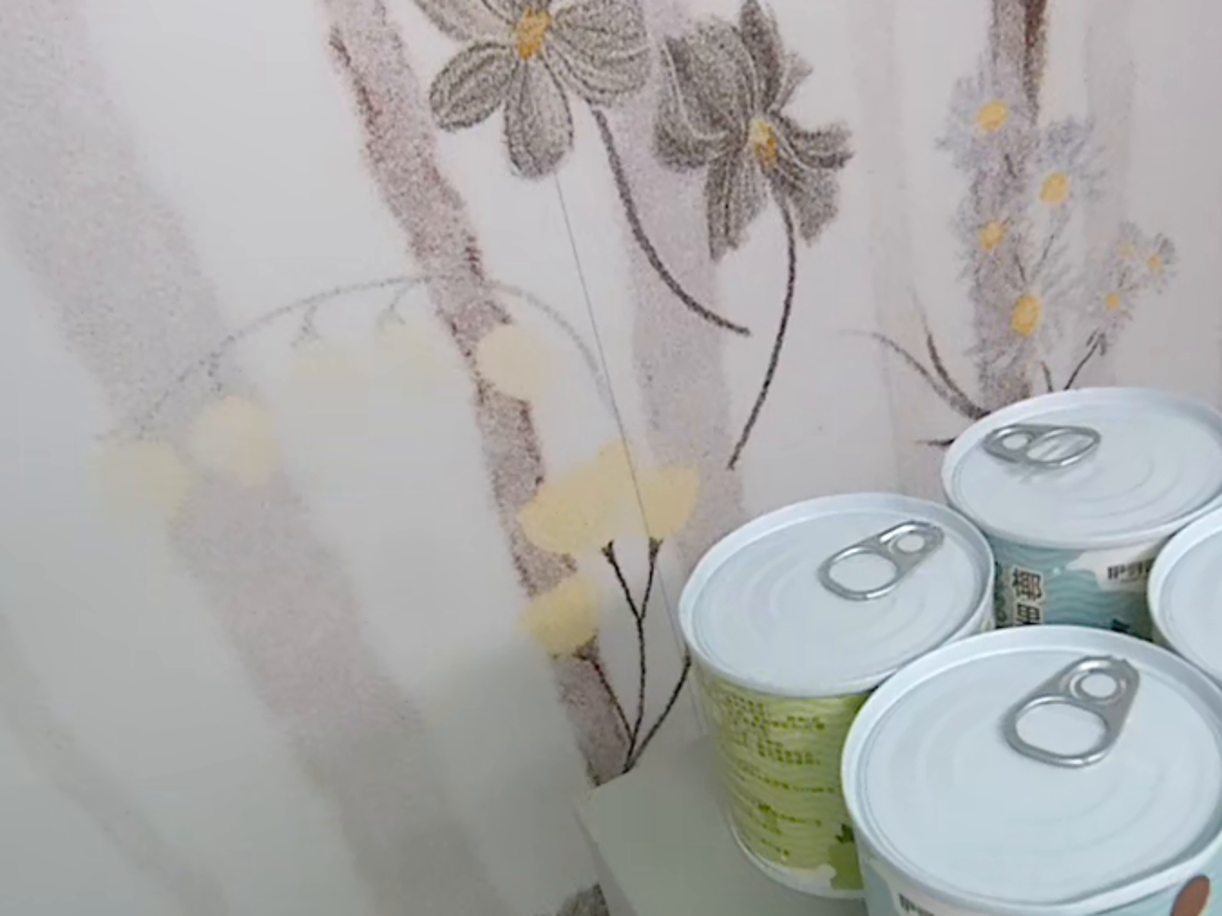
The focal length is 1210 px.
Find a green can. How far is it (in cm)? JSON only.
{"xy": [853, 582], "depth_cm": 29.0}
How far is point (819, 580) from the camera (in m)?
0.292
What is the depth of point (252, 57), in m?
0.438
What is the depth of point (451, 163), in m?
0.485
